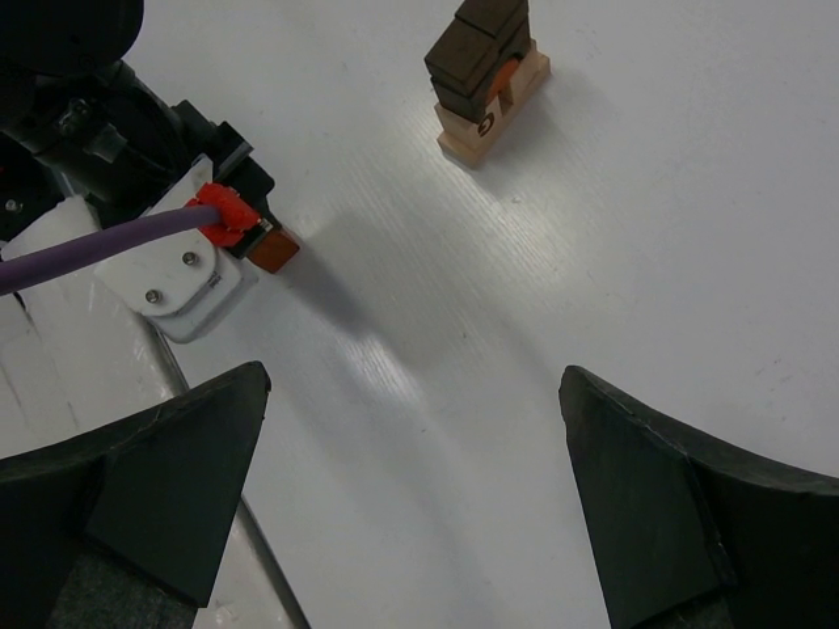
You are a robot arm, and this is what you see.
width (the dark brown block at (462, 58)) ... 3 cm
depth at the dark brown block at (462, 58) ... 28 cm
